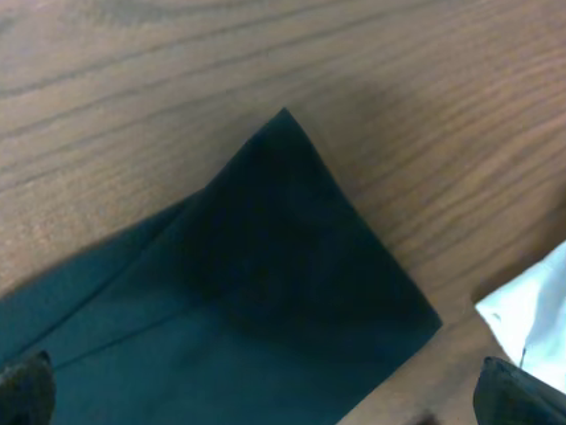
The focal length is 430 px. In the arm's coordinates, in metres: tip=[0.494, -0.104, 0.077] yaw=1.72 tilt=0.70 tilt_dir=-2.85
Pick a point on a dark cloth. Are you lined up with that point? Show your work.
Dark cloth: pixel (225, 325)
Going straight down, the gripper lands at: (288, 371)
Gap right in the picture ≈ -0.026 m
Gap up in the picture ≈ 0.018 m
Picture right, in the arm's axes = (cos(yaw), sin(yaw)) = (cos(1.72), sin(1.72)) = (-0.149, 0.989)
Picture up, in the arm's axes = (-sin(yaw), cos(yaw)) = (-0.989, -0.149)
Move = gap right × picture right + gap up × picture up = -0.026 × (-0.149, 0.989) + 0.018 × (-0.989, -0.149) = (-0.014, -0.028) m
New position = tip + move = (0.494, -0.104) + (-0.014, -0.028) = (0.480, -0.132) m
Distance to move = √((-0.014)² + (-0.028)²) = 0.031 m
Lined up (within 0.02 m)? 0.031 ≥ 0.02, so no
